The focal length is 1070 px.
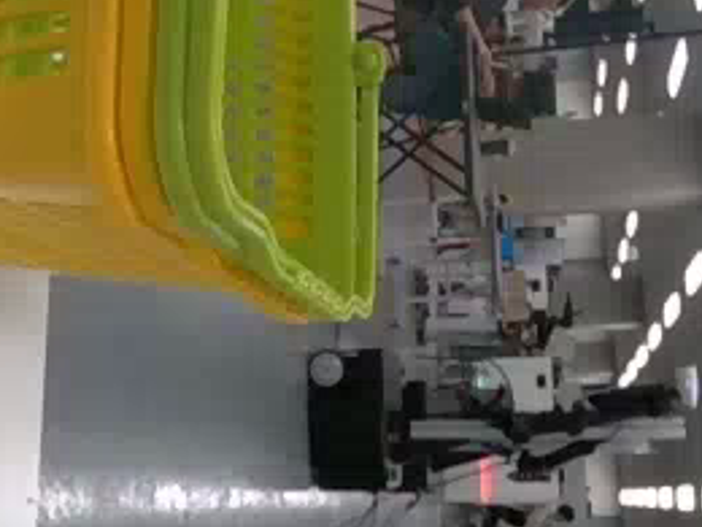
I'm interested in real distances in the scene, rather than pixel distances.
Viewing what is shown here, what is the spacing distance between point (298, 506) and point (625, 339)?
14.412 ft

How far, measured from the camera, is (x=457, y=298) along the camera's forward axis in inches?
291.35

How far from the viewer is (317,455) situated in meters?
4.501

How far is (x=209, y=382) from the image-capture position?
3233 mm

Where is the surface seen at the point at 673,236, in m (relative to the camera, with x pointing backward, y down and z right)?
(-8.016, -0.205, 2.386)

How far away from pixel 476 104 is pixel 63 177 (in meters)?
4.661

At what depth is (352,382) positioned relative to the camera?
14.811 feet

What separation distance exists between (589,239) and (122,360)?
6.044 meters

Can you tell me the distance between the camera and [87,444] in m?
2.363

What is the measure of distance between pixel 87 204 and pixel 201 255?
1.61 inches

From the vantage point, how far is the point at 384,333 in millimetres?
6742

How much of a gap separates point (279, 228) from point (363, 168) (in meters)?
0.052

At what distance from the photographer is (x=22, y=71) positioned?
306 mm

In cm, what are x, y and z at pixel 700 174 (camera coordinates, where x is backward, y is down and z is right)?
(-756.7, -63.0, 244.3)

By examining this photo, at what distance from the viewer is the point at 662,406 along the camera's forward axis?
4.420 meters

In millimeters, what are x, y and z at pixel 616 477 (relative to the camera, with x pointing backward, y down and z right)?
(-8258, 1629, 2021)

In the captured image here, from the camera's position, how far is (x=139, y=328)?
2693 mm
